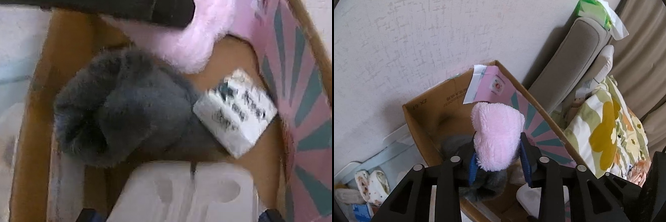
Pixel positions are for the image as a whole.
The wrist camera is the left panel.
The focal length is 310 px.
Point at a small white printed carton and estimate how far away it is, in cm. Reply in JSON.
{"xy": [236, 109], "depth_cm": 19.5}
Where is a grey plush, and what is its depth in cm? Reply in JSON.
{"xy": [117, 115], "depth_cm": 15.4}
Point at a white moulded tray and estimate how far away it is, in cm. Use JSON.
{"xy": [177, 216], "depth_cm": 11.1}
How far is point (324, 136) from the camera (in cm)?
14.4
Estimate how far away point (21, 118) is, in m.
0.276
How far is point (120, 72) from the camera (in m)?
0.157
